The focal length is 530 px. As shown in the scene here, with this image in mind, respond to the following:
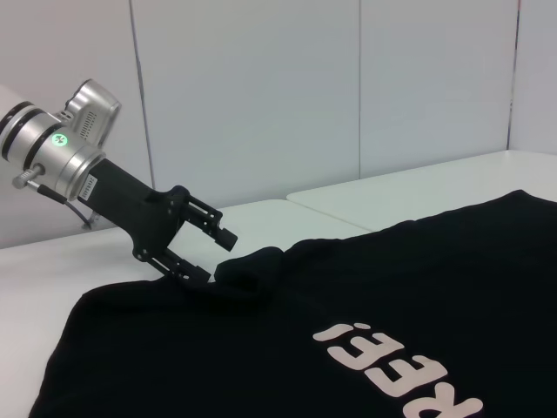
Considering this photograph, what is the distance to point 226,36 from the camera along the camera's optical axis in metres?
0.81

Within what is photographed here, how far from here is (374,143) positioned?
39.81 inches

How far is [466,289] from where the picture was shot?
1.673 feet

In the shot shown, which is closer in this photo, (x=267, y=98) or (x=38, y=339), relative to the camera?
(x=38, y=339)

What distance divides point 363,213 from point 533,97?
0.58m

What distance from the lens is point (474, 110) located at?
111.7 cm

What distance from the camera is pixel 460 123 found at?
3.633ft

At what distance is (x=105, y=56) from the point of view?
732 mm

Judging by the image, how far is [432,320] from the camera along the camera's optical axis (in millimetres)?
452

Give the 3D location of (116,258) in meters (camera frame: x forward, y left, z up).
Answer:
(0.660, 0.209, -0.060)

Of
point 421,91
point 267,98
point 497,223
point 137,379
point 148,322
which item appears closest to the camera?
point 137,379

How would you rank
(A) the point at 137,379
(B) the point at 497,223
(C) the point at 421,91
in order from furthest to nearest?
(C) the point at 421,91 → (B) the point at 497,223 → (A) the point at 137,379

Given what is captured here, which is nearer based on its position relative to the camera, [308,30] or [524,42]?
[308,30]

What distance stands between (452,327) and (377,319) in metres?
0.06

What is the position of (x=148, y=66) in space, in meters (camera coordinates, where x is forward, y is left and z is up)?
(0.764, 0.195, 0.207)

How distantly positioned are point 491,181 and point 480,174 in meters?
0.06

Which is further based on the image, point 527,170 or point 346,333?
point 527,170

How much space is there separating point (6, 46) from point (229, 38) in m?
0.31

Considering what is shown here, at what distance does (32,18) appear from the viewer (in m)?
0.68

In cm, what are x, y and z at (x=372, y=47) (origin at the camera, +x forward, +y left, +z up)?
(94.9, -15.7, 29.1)

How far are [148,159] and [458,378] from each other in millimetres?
574

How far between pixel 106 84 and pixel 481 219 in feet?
1.81

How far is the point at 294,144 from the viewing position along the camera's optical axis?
0.92 meters
